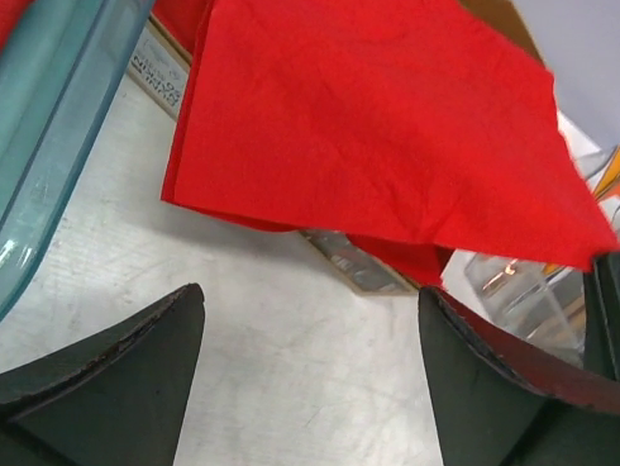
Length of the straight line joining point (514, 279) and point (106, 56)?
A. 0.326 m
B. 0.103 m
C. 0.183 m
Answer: A
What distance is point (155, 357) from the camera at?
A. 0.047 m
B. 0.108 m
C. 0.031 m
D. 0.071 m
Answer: B
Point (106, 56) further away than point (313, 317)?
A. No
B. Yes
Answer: A
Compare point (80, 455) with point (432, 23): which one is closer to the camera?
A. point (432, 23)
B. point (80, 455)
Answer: B
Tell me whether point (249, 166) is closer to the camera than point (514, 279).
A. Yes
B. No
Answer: A
